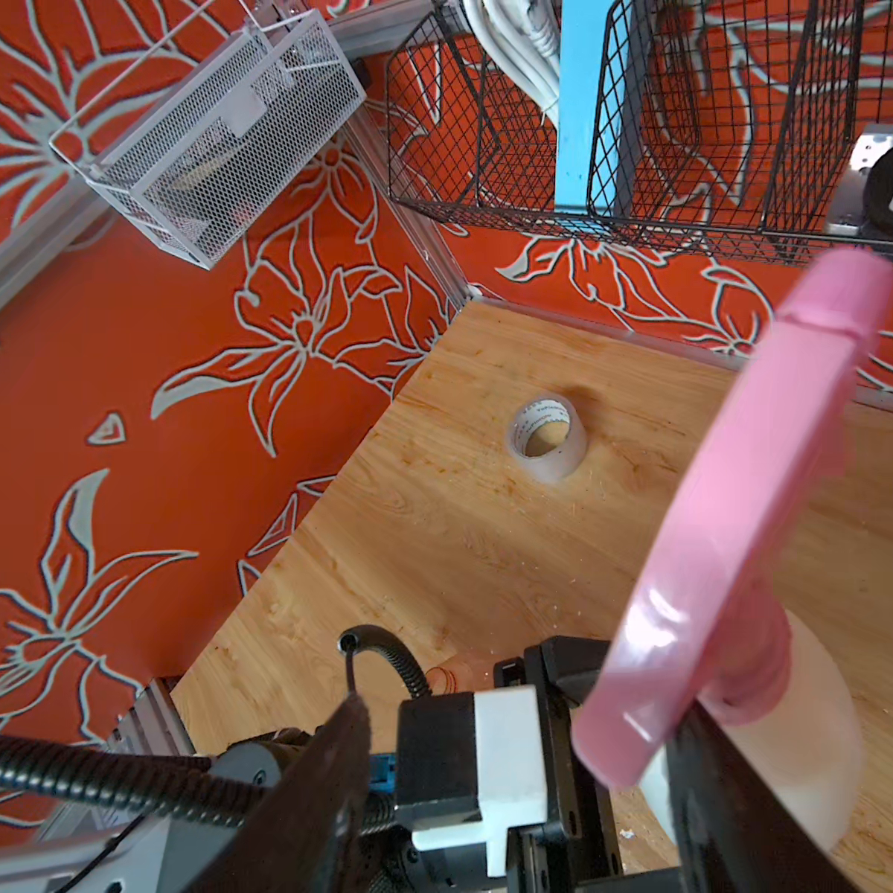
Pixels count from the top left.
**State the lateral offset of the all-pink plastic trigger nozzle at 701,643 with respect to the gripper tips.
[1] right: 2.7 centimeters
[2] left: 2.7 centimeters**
1

